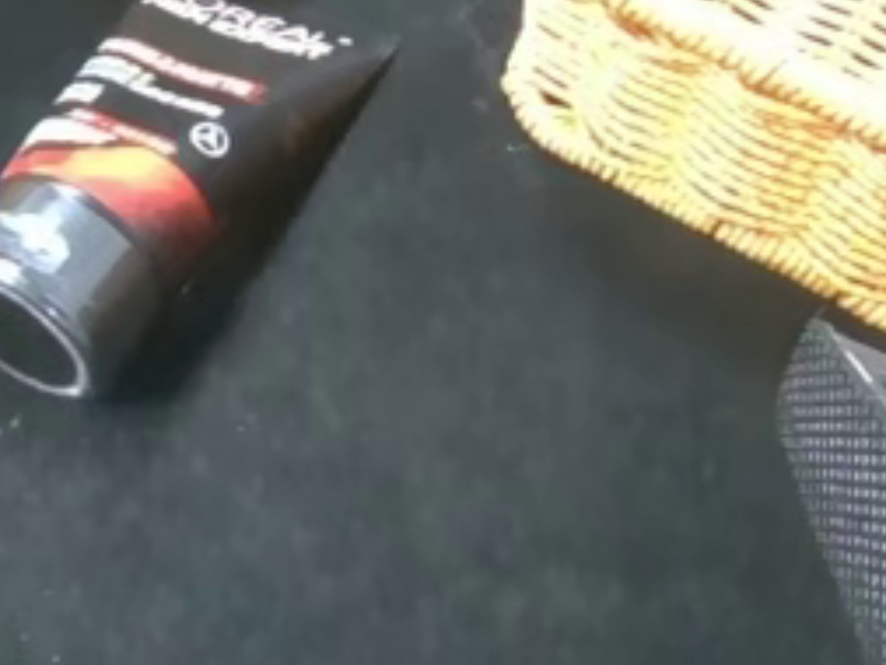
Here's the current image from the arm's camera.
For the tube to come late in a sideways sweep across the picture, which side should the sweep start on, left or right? right
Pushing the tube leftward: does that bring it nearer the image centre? no
